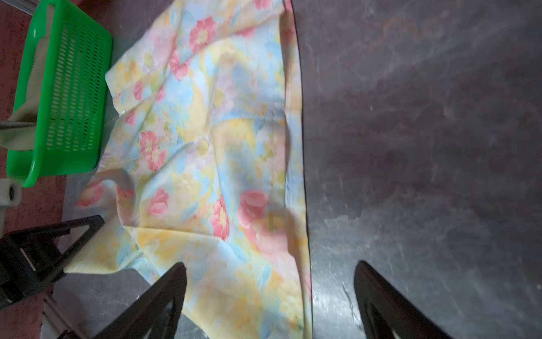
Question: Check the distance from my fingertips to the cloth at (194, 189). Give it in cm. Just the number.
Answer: 16.5

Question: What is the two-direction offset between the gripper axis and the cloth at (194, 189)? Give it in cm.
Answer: 8.6 left and 4.3 down

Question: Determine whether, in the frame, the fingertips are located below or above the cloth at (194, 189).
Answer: below

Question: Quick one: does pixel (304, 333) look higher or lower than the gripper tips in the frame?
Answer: lower

